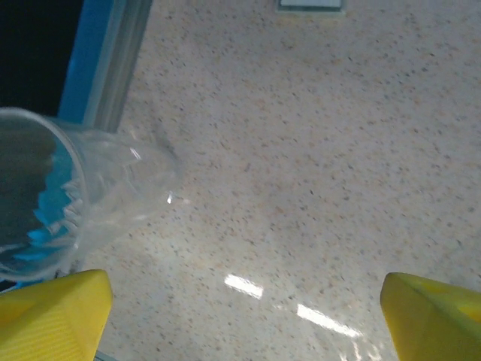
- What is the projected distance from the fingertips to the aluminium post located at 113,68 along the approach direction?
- 22.8 centimeters
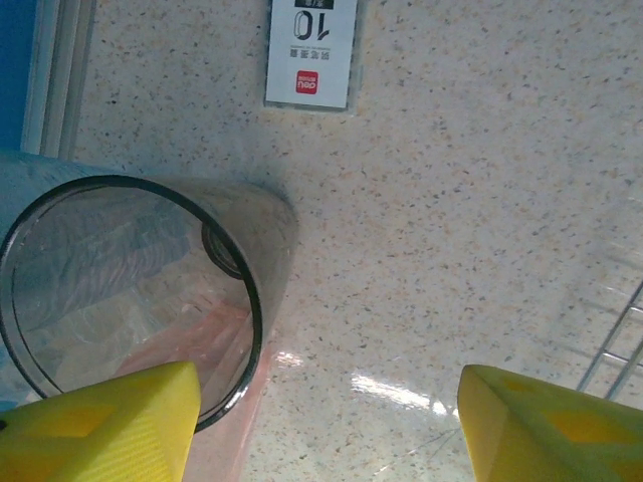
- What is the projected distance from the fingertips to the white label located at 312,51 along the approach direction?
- 16.8 centimeters
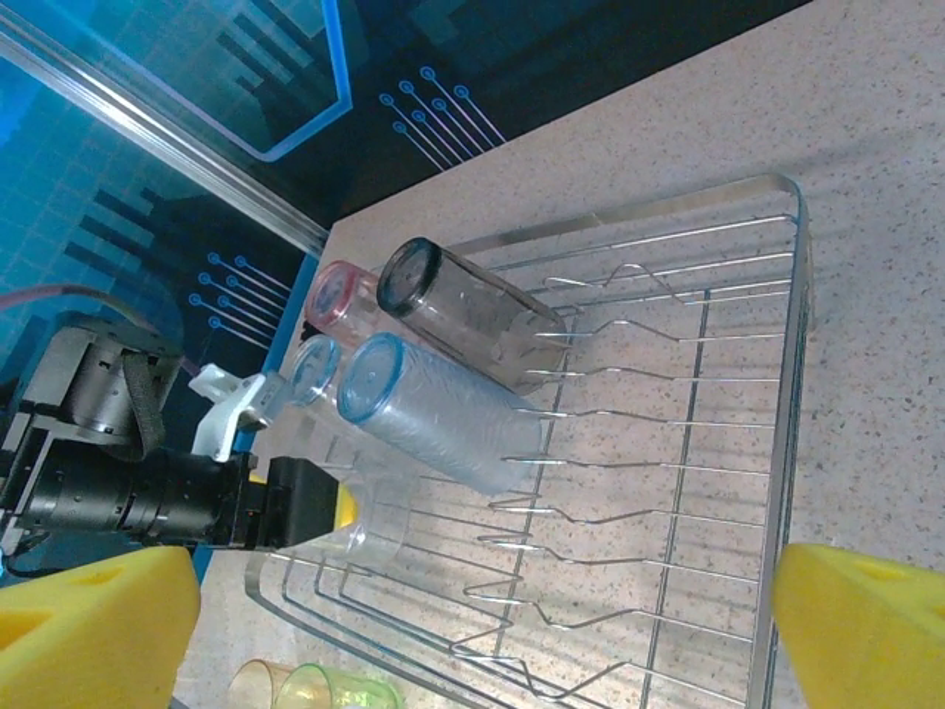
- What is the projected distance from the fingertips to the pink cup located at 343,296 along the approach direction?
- 37.2 centimeters
